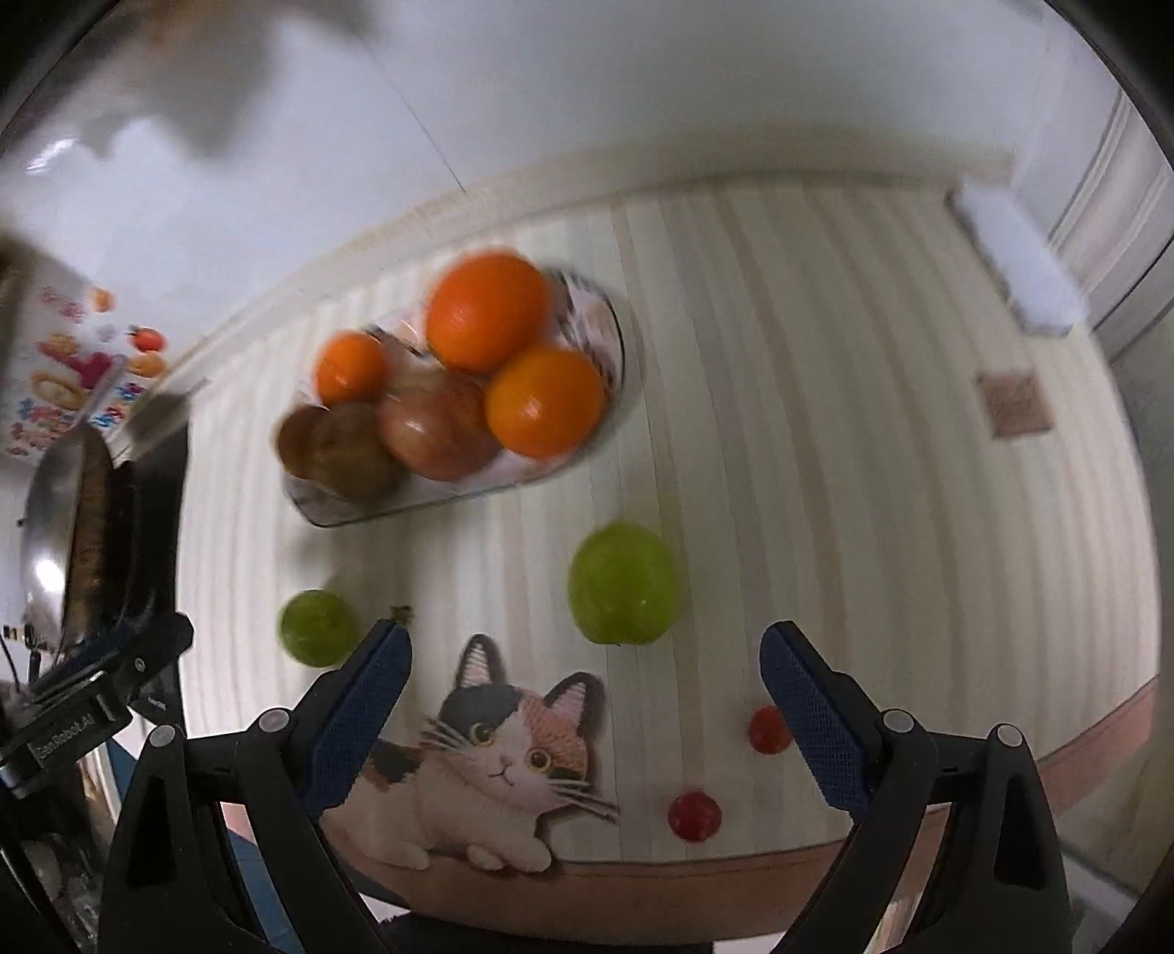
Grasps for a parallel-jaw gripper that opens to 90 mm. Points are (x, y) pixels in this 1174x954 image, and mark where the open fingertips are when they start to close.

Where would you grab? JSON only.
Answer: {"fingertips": [[605, 660], [647, 511]]}

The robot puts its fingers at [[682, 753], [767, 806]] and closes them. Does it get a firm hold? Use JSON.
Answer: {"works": false, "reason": "misses"}

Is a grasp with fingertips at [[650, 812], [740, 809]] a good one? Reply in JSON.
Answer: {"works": true}

